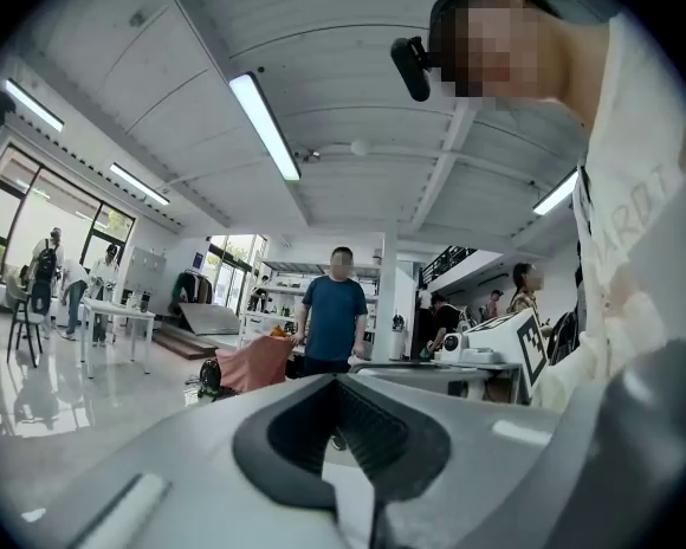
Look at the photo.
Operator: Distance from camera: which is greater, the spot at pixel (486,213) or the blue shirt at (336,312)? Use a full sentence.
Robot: Given the spot at pixel (486,213) and the blue shirt at (336,312), the farther one from the lens is the spot at pixel (486,213).
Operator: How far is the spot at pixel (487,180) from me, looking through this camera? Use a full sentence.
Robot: The estimated depth of the spot at pixel (487,180) from the camera is 1.73 metres.
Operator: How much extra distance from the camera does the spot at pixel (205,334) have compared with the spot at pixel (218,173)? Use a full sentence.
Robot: Relative to the spot at pixel (218,173), the spot at pixel (205,334) is further back by 1.04 metres.
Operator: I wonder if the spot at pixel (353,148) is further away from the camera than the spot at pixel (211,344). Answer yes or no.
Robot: No.
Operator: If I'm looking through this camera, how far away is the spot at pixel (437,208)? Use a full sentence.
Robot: The distance from the camera to the spot at pixel (437,208) comes out to 2.49 metres.
